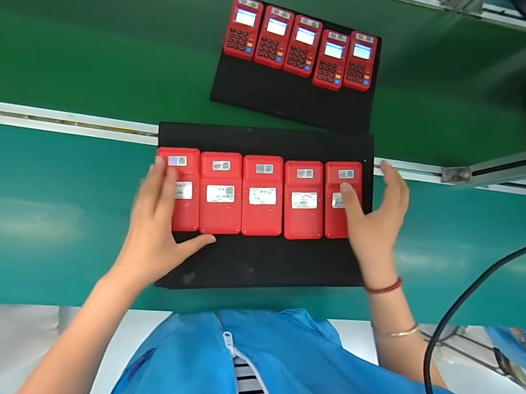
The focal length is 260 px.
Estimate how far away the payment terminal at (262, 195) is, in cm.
39.6
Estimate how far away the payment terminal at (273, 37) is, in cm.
54.2
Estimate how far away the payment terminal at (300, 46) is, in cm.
55.0
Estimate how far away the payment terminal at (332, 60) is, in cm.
55.3
